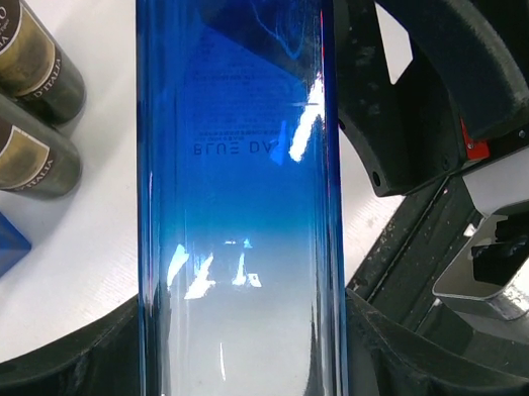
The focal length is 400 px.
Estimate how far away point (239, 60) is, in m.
0.118
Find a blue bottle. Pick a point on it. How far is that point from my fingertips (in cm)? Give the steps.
Where the fingertips would meet: at (251, 296), depth: about 14.9 cm
Blue bottle: at (242, 284), depth: about 11.6 cm
Forward = object depth - fingertip depth = 11.6 - 14.9 = -3.3 cm
Right of the fingertips: about -0.1 cm
Down from the fingertips: about -0.8 cm
Total distance = sqrt(forward^2 + right^2 + down^2) = sqrt((-3.3)^2 + (-0.1)^2 + (-0.8)^2) = 3.4 cm
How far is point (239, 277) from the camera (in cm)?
11.6
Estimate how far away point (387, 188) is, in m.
0.170
